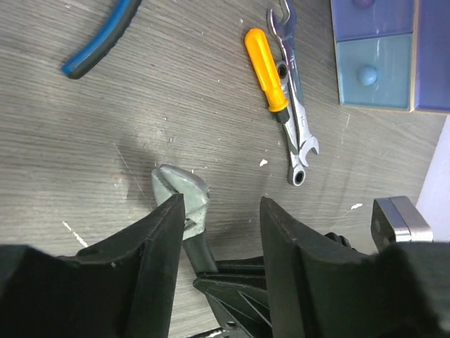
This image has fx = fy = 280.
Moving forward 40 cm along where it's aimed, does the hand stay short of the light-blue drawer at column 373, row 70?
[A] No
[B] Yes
[A] No

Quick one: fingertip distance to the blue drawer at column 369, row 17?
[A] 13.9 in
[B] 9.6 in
[B] 9.6 in

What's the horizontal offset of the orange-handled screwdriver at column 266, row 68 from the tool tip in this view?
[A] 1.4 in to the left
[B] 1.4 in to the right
[B] 1.4 in to the right

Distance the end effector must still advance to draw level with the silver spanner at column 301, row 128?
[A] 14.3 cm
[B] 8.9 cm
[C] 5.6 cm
[A] 14.3 cm

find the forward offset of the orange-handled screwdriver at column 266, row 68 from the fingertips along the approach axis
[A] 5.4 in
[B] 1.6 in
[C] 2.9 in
[A] 5.4 in

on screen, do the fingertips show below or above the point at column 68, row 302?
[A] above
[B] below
[A] above

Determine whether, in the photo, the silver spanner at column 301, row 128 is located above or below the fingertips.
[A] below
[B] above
[B] above

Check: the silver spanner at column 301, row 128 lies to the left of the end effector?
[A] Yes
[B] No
[B] No

